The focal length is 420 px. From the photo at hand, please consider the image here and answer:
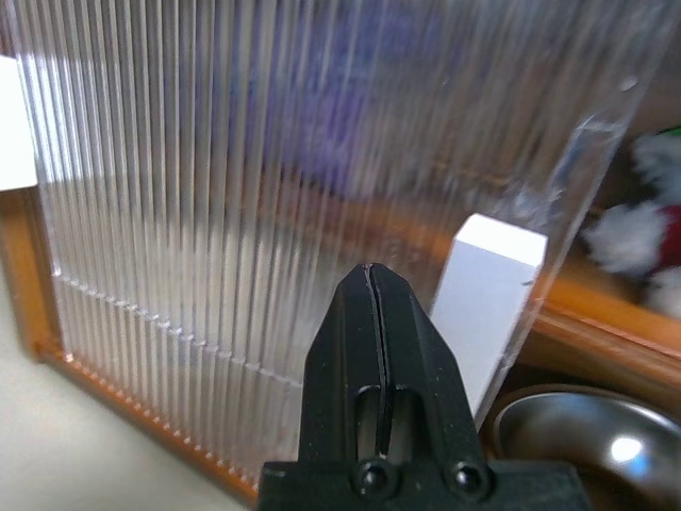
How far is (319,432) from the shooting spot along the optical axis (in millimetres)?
64

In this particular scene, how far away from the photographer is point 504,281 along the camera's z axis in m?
0.100

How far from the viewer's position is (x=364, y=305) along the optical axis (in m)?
0.085

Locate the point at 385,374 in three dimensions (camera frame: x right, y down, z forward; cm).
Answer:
(0.9, 2.0, 7.0)

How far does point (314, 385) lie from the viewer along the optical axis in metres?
0.071

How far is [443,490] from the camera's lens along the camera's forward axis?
6.0 cm

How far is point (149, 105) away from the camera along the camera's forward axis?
0.210 metres

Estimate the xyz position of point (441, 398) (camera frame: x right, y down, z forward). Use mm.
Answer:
(17, 23, 68)

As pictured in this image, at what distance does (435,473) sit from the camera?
0.061 metres

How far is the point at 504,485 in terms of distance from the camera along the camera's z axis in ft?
0.198

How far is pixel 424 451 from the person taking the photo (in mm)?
65

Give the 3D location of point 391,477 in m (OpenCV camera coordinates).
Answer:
(0.008, 0.032, 0.059)
